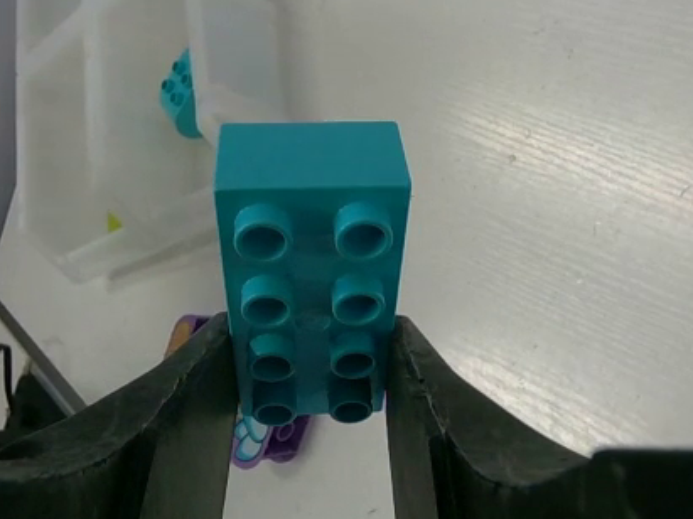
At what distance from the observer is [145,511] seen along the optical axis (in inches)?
2.96

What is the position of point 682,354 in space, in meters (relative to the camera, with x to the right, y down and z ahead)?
(0.142, 0.040, 0.281)

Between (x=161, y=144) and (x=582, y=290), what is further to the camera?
(x=161, y=144)

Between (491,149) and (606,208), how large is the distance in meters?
0.069

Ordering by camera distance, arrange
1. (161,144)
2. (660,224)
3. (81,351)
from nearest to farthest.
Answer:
(660,224) < (161,144) < (81,351)

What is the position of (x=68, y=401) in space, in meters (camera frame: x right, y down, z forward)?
(-0.250, 0.128, 0.592)

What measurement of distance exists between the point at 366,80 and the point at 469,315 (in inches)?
6.34

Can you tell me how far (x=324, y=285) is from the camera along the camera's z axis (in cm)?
11.7

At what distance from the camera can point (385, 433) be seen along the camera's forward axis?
374mm

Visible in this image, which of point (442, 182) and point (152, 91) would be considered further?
point (152, 91)

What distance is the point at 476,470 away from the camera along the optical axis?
0.065m

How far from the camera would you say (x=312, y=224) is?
0.108m

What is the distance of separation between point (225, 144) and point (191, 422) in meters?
0.044

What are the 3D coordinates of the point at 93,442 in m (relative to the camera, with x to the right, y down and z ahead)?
(-0.030, 0.022, 0.078)

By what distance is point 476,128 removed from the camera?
354 mm

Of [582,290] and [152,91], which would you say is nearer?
[582,290]

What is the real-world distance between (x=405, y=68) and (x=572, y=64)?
10.2 centimetres

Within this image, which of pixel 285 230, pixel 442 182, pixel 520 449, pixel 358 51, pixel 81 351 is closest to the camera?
pixel 520 449

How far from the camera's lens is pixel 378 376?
0.445 ft

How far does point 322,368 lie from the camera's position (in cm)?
13.3

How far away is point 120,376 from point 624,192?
0.419 m

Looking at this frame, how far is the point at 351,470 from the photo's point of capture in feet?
1.268

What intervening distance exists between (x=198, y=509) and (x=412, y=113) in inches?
12.25
